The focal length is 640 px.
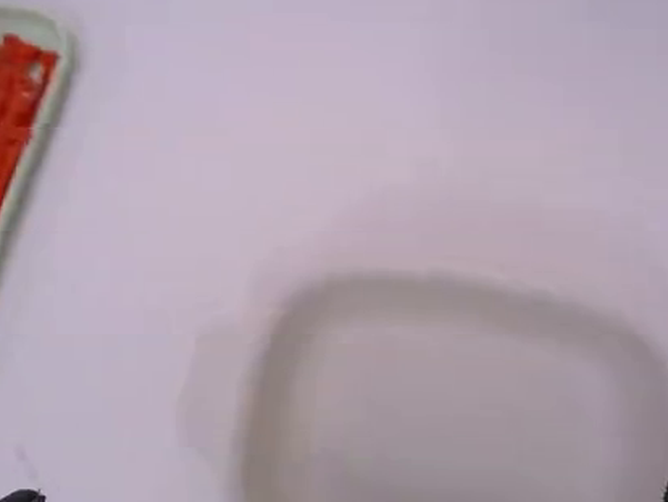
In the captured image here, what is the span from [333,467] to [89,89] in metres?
0.257

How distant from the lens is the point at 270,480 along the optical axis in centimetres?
29.0

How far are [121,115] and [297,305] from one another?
155 mm

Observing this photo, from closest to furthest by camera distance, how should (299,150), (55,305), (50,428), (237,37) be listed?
(50,428) < (55,305) < (299,150) < (237,37)

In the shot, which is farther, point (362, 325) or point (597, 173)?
point (597, 173)

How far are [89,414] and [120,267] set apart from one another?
0.077 metres

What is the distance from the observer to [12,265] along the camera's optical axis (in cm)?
33.9

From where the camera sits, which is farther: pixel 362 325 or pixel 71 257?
pixel 71 257

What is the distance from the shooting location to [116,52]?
38.8 cm

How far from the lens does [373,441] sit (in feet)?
0.961

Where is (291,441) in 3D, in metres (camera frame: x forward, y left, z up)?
(0.295, 0.020, -0.090)

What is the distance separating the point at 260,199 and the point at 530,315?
0.153 metres

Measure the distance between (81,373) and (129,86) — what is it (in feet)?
0.555

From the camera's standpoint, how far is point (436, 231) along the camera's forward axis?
0.334 meters

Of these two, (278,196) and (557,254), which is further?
(278,196)

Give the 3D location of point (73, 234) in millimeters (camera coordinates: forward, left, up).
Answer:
(344, 140, 8)

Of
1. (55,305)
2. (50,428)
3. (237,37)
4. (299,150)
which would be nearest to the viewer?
(50,428)

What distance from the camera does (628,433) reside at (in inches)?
11.23

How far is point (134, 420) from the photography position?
0.305 metres

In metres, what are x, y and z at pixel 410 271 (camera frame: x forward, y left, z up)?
(0.326, -0.040, -0.011)

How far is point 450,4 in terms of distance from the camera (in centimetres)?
39.0

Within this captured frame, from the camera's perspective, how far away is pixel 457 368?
11.93 inches

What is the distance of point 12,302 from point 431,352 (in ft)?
0.715
